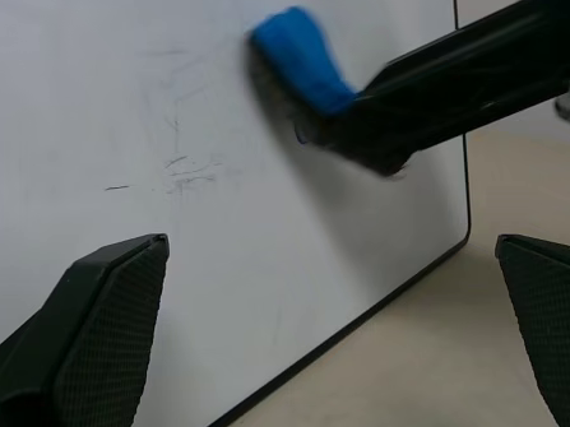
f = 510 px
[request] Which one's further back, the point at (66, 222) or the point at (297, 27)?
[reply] the point at (297, 27)
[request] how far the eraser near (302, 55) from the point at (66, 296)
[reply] 0.113 m
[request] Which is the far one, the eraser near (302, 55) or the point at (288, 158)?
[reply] the point at (288, 158)
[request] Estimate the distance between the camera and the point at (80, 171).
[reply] 0.126 m
